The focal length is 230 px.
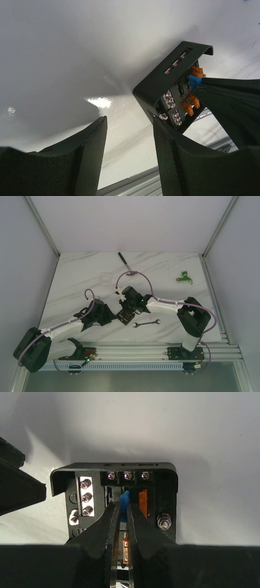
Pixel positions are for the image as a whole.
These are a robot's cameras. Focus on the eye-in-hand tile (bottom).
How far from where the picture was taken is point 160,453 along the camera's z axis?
0.167 m

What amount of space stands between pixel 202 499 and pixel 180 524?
0.087 ft

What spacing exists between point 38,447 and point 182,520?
13.0 cm

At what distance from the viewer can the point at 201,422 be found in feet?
0.514

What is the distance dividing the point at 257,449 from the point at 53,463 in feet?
0.508

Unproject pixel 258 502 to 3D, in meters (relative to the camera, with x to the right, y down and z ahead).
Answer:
(0.094, 0.009, 0.165)

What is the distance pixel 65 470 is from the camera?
5.66 inches

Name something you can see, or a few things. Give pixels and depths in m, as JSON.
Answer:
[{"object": "blue fuse", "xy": [124, 500], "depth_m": 0.140}, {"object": "box", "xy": [169, 489], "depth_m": 0.145}]

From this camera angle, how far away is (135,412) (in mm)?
162

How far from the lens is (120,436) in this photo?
0.552 ft

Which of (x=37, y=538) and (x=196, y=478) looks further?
(x=37, y=538)

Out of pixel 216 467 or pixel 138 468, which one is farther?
pixel 216 467

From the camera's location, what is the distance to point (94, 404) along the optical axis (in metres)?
0.165

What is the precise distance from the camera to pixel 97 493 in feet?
0.489

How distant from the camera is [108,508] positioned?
0.129 m

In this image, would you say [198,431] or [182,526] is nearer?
[198,431]

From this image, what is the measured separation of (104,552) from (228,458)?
0.409 feet

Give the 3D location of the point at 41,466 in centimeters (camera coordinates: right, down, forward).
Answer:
(-7.4, -1.9, 18.6)
